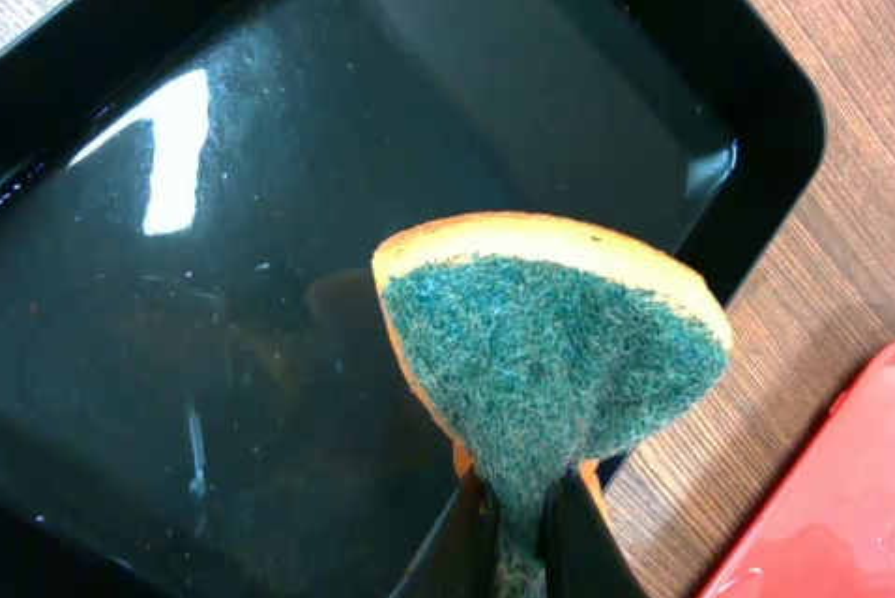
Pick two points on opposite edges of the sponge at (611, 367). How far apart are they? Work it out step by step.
True size ≈ 4.1 cm
Opposite edges: (446, 432), (727, 322)
Size in the image = √((727 − 446)² + (432 − 322)²) = 302 px
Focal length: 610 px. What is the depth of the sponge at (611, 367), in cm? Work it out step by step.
Depth = focal length × true size ÷ size in the image = 610 × 4.1 ÷ 302 = 8.3 cm
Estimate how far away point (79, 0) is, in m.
0.14
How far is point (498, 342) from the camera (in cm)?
8.0
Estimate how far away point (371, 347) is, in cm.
19.7
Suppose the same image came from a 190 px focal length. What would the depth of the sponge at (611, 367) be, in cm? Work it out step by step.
Depth = focal length × true size ÷ size in the image = 190 × 4.1 ÷ 302 = 2.6 cm
